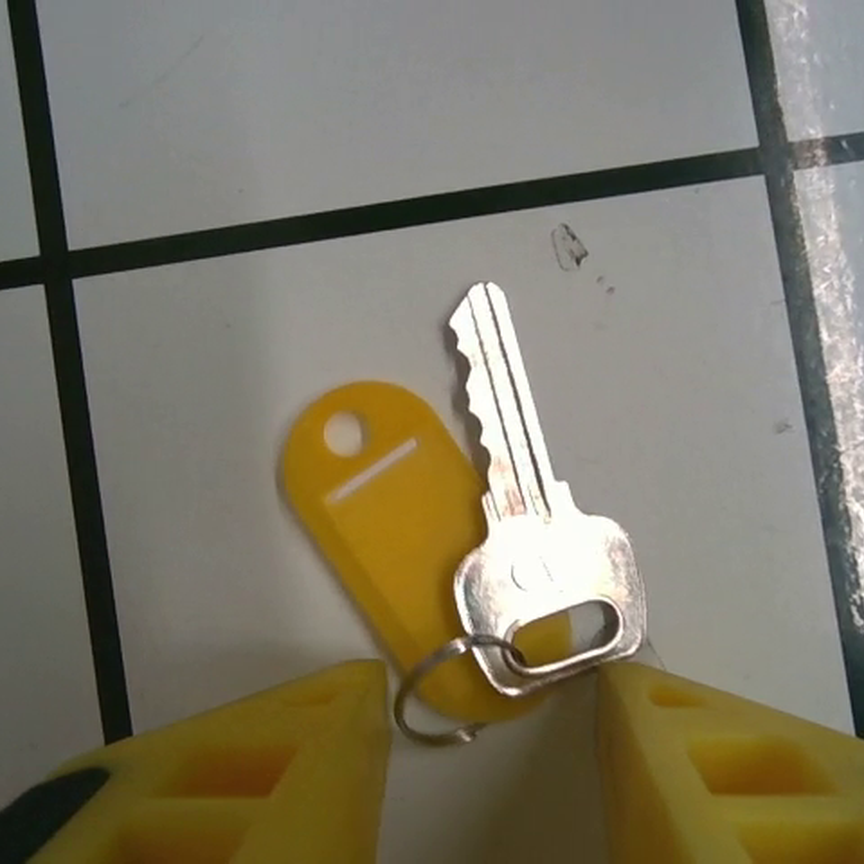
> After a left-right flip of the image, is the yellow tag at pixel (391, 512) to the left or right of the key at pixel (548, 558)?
Right.
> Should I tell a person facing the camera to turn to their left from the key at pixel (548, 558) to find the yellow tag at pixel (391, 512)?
No.
